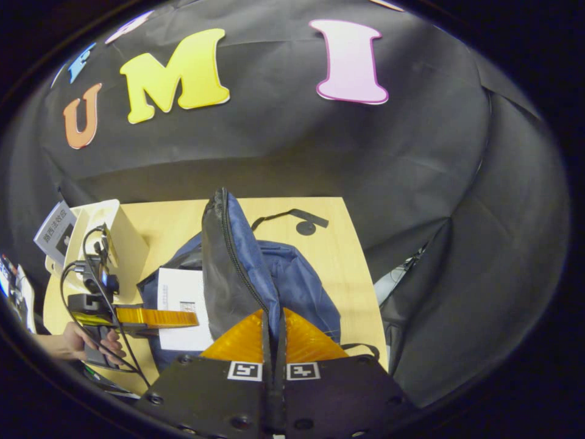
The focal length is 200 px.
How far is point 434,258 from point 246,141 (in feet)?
2.671

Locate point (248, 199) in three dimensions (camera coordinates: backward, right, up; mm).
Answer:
(-650, -141, 77)

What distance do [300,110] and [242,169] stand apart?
0.809 feet

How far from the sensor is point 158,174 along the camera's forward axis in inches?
21.53

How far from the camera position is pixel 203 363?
0.185 ft

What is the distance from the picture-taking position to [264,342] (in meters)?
0.086

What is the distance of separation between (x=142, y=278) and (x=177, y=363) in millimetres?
502

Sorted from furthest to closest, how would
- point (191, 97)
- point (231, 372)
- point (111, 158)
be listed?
point (111, 158) → point (191, 97) → point (231, 372)

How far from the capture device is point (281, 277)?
1.278ft

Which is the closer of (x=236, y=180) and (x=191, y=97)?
(x=191, y=97)

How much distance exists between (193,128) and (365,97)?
0.439 m

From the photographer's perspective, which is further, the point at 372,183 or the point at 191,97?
the point at 372,183

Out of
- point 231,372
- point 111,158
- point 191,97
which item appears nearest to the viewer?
point 231,372

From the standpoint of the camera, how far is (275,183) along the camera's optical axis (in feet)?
1.967

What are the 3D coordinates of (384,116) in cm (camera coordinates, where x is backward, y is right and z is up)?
(-39.6, 23.0, 28.8)

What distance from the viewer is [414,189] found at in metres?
0.535

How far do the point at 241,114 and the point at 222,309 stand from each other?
47.7 centimetres

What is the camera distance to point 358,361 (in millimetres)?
62

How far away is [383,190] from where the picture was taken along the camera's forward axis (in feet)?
1.867

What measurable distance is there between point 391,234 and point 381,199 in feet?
0.592

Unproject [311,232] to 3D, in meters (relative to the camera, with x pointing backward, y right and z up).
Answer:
(-0.542, 0.051, -0.039)

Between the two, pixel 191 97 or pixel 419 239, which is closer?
pixel 191 97

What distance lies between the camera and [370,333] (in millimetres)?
334
